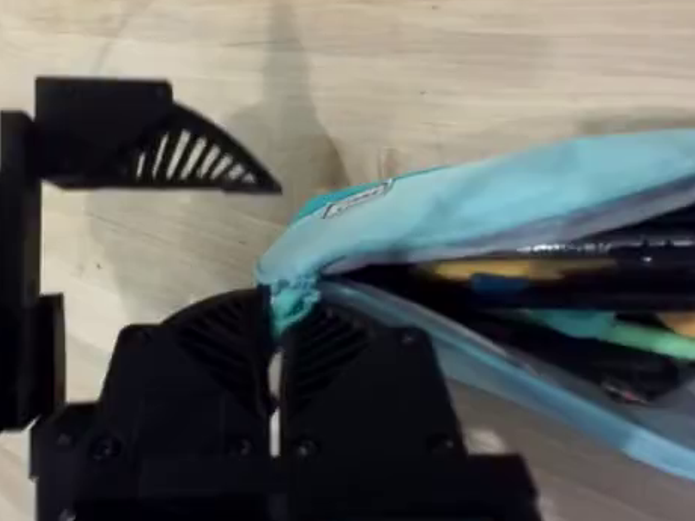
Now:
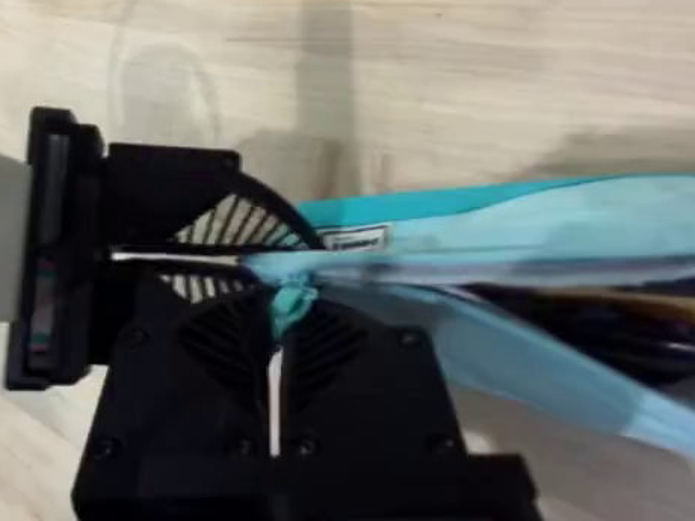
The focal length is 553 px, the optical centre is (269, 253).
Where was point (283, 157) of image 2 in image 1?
[287, 158]
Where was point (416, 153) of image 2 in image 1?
[420, 146]
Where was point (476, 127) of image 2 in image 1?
[479, 116]
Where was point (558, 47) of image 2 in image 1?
[557, 30]
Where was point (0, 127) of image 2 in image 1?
hidden
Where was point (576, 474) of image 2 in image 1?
[602, 461]
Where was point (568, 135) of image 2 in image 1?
[573, 117]
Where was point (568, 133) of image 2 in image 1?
[573, 116]
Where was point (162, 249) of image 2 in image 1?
moved
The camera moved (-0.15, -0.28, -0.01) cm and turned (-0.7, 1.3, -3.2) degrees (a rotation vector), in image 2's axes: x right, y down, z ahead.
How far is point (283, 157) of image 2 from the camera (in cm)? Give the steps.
Same point in image 1: (287, 158)
Lens distortion: small
With the camera's turn undone = (287, 158) rotated by (0.7, -1.3, 3.2) degrees = (280, 152)
Parallax in y = 152 - 157 = -5 px, too small to triangulate
Depth by eye ≈ 32.6 cm
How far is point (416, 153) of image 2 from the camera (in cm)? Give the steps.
Same point in image 1: (420, 146)
Lens distortion: small
With the camera's turn undone = (420, 146) rotated by (0.7, -1.3, 3.2) degrees = (413, 148)
Parallax in y = 148 - 153 = -5 px, too small to triangulate
Depth by eye ≈ 28.6 cm
